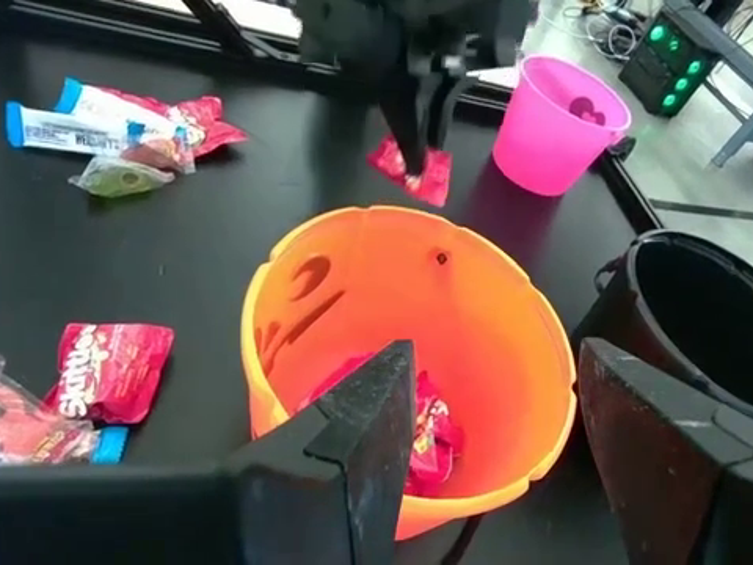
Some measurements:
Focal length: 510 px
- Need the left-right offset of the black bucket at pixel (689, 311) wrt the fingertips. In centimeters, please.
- Approximately 20.9 cm right.
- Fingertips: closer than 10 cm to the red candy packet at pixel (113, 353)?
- no
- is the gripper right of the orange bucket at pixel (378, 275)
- yes
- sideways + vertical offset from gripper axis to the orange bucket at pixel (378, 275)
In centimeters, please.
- The in-plane displacement from the gripper axis to the orange bucket at pixel (378, 275) amounts to 6.0 cm left and 6.2 cm down.
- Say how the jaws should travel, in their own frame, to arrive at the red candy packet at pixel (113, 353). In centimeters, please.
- Move the gripper 21.3 cm left, 9.2 cm down and 17.3 cm forward.
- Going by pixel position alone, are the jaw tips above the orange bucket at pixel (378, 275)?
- No.
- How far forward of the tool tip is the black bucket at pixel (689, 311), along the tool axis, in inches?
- The black bucket at pixel (689, 311): 13.3 in.
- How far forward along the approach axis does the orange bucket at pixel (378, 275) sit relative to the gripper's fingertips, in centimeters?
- Approximately 22.9 cm.
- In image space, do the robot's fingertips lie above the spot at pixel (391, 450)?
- Yes.
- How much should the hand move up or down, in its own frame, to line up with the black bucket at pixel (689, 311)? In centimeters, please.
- In the tool frame, the vertical correction needed to align with the black bucket at pixel (689, 311) is 13.8 cm down.
